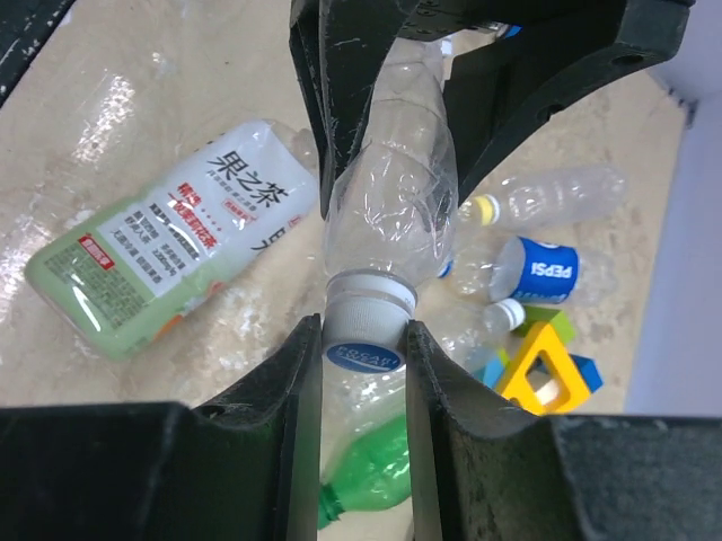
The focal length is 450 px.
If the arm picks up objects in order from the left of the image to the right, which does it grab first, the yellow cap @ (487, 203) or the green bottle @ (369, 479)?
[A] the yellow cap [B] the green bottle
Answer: [B]
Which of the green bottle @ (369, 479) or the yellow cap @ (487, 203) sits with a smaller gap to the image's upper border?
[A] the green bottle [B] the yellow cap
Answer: [B]
